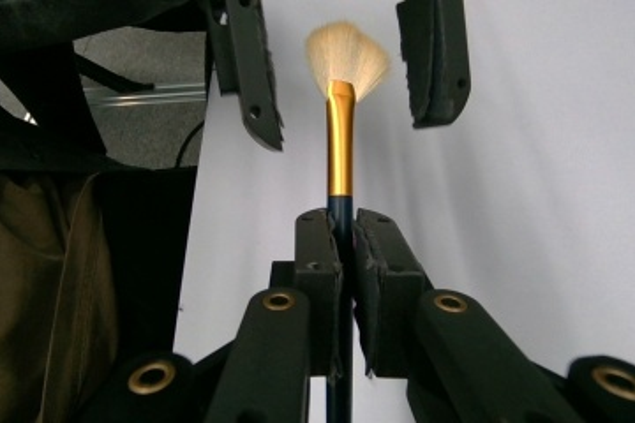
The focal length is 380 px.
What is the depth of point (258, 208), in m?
0.248
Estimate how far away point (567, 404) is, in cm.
4.9
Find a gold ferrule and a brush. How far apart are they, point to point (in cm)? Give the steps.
Gold ferrule: pixel (341, 92), depth ≈ 9.5 cm
Brush: pixel (348, 60), depth ≈ 9.6 cm
Difference across the image ≈ 0.9 cm
Depth difference = 9.6 - 9.5 = 0.1 cm
Total distance = √(difference across the image² + depth difference²) = √(0.9² + 0.1²) = 0.9 cm
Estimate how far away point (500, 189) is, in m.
0.242
